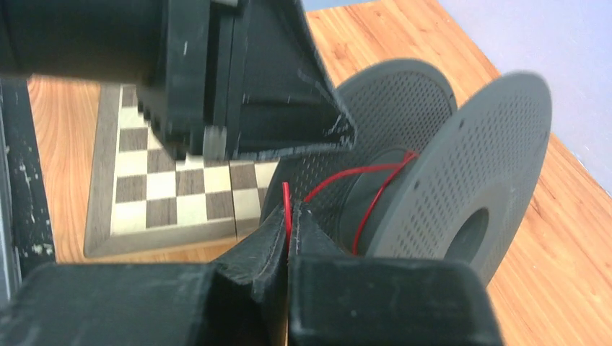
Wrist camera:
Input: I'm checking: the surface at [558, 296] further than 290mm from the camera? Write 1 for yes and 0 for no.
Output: 1
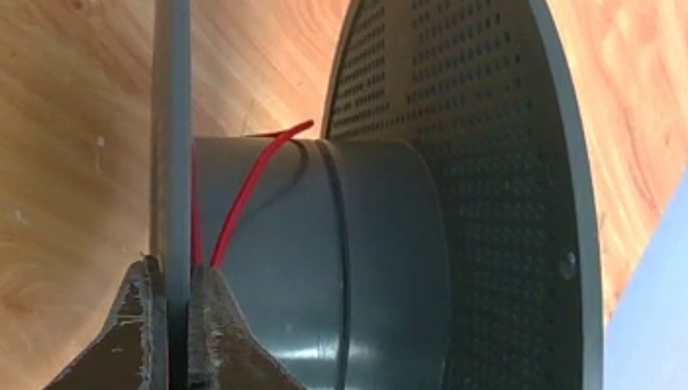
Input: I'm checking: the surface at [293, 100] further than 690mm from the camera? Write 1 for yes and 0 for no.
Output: 0
